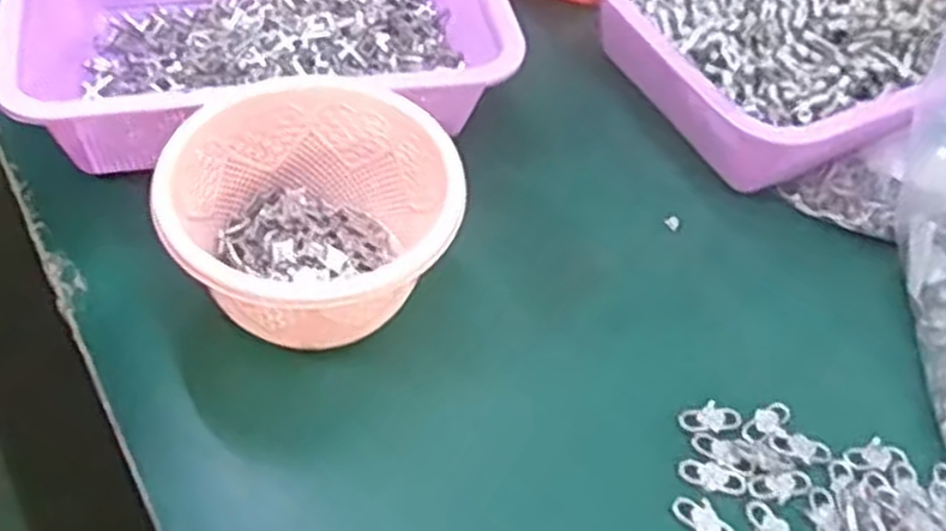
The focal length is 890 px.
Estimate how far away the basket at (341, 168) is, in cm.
47.9
